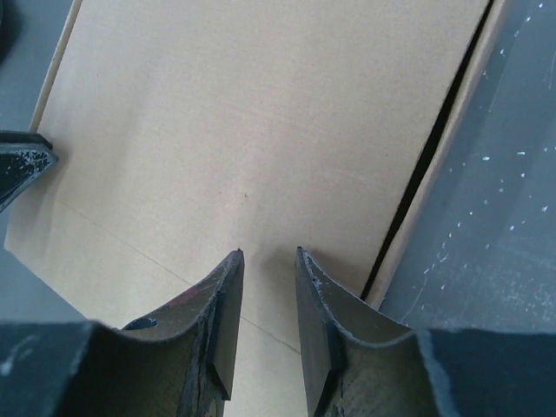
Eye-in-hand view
Camera distance of the spot at (204,217)?
0.18 m
What distance is the spot at (60,248) from the camera at?
0.23 m
Tell me how far into the scene the spot at (248,159) sits, measured from the camera.
0.17 m
Please verify whether the lens is less than 0.37 m from the spot at (449,151).
yes
The spot at (292,54) — depth?
0.16 m
Depth to the spot at (301,135), please.
0.15 m
What's the z-distance of the spot at (503,188) from the camera?
0.17 m
